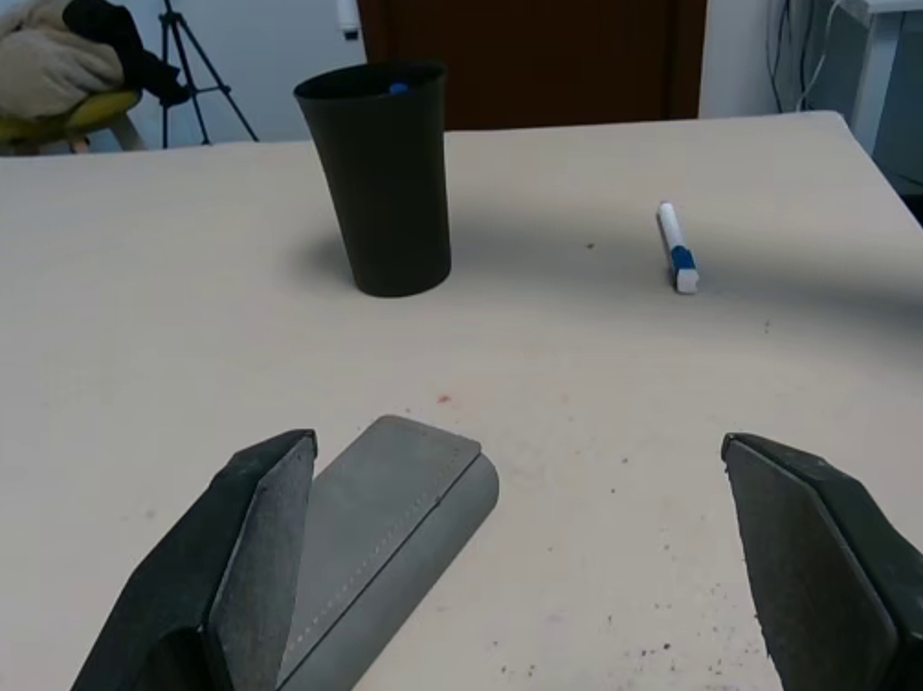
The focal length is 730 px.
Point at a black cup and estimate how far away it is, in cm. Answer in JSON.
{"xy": [375, 116], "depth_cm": 34.6}
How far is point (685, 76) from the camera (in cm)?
170.1
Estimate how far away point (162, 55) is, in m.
2.120
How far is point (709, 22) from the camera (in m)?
1.846
